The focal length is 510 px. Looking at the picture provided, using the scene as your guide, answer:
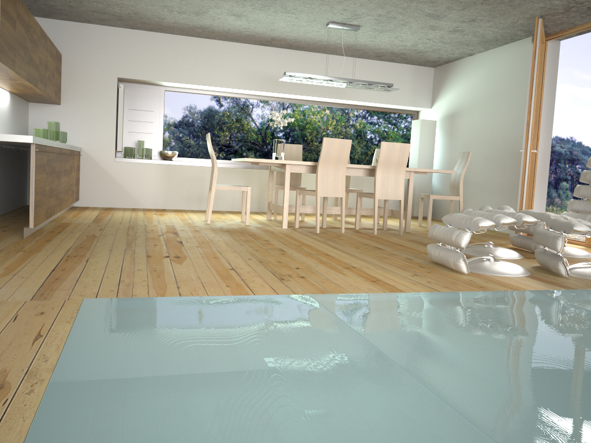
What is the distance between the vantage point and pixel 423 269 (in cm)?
364

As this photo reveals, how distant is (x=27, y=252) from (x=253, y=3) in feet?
11.8

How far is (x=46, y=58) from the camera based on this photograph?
5.70 m

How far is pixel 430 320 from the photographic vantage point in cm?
235

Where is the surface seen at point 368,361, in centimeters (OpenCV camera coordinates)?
(25, 54, 178)

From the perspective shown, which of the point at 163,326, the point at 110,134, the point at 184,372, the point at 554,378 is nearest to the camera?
the point at 184,372

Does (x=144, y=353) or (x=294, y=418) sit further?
(x=144, y=353)

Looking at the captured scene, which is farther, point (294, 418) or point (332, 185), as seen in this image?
point (332, 185)

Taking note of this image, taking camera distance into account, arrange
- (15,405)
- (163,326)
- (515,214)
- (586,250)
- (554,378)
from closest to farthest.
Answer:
(15,405)
(554,378)
(163,326)
(515,214)
(586,250)

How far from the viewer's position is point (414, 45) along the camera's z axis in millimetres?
7022

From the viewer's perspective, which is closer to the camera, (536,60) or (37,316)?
(37,316)

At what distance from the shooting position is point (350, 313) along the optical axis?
2.39 metres

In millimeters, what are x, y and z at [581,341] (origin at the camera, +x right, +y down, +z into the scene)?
(1206, 570, 2158)

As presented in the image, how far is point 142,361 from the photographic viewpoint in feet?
5.49

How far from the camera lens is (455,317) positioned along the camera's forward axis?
95.2 inches

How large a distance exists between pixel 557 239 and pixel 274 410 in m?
2.92

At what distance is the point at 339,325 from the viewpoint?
7.20 ft

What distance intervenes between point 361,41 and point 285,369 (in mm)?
6046

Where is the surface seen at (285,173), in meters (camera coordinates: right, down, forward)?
(-0.11, -0.36, 5.65)

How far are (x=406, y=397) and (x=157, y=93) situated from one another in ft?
22.3

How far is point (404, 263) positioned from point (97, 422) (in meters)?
2.91

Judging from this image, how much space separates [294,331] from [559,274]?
2.43 meters

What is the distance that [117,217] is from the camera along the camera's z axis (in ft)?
19.4
